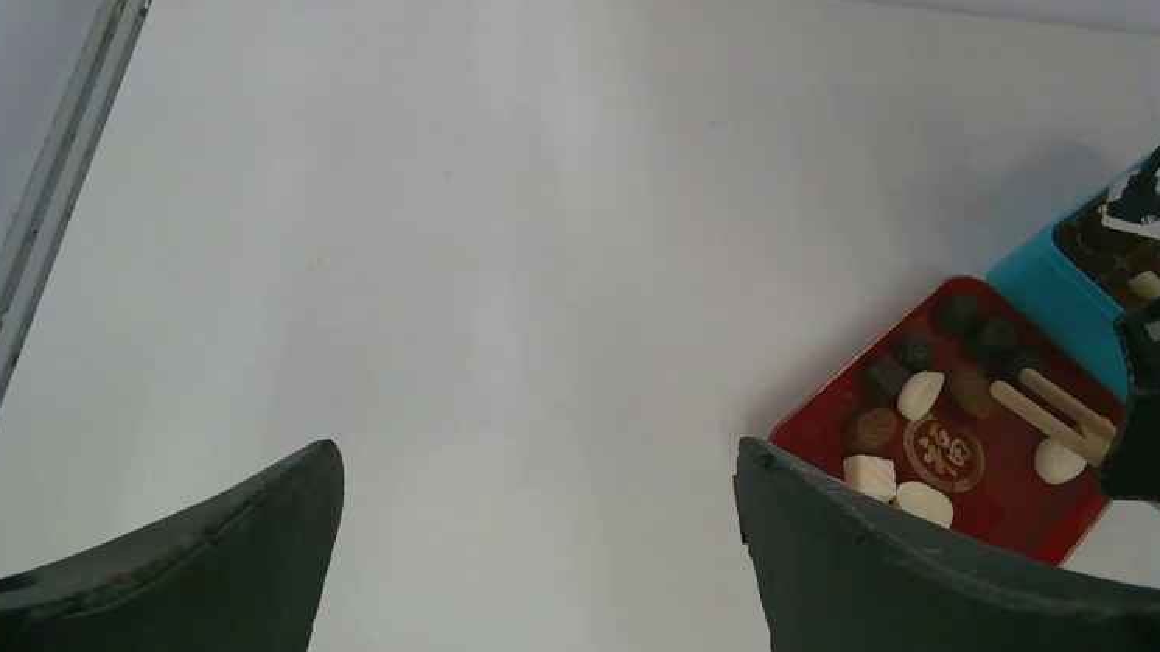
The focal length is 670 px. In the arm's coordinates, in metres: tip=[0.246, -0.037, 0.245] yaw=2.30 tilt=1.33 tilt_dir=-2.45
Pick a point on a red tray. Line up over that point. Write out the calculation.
Red tray: pixel (1028, 517)
Going straight down, the gripper lands at: (491, 594)
Error right in the image ≈ 0.338 m
Error up in the image ≈ 0.047 m
Image right, in the arm's axes = (cos(yaw), sin(yaw)) = (cos(2.30), sin(2.30)) = (-0.666, 0.746)
Image up, in the arm's axes = (-sin(yaw), cos(yaw)) = (-0.746, -0.666)
Move = error right × image right + error up × image up = 0.338 × (-0.666, 0.746) + 0.047 × (-0.746, -0.666) = (-0.260, 0.221) m
Target = tip + move = (0.246, -0.037) + (-0.260, 0.221) = (-0.014, 0.184) m
Distance to move = √((-0.260)² + 0.221²) = 0.341 m
Lined up before the move (within 0.02 m)? 0.341 ≥ 0.02, so no
